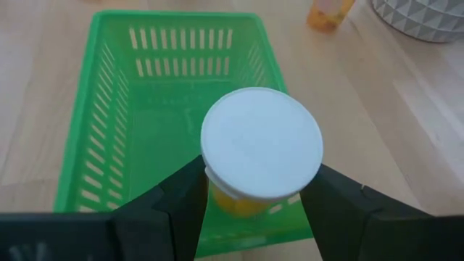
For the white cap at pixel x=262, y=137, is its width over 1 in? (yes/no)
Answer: yes
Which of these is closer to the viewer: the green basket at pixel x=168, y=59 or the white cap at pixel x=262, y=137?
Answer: the white cap
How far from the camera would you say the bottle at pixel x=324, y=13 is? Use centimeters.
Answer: 25 cm
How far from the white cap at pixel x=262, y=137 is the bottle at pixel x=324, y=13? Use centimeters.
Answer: 23 cm
